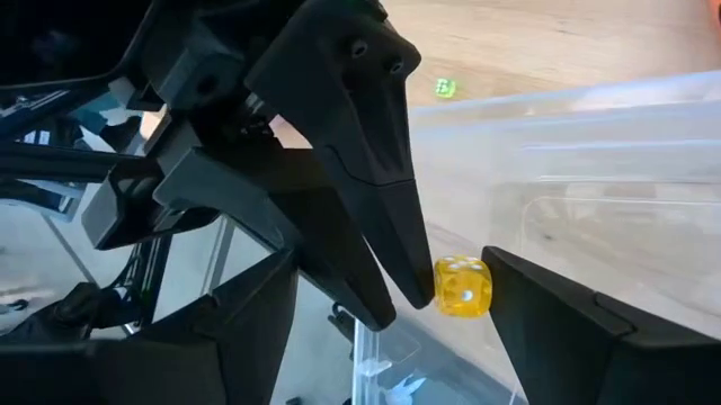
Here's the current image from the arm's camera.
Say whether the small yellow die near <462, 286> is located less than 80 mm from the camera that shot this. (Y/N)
N.
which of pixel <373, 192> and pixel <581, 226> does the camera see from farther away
Pixel <581, 226>.
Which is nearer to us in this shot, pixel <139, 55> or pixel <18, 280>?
Pixel <139, 55>.
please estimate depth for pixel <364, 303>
114 mm.
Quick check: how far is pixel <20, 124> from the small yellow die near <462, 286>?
525 mm.
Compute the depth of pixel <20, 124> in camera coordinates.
410 mm.
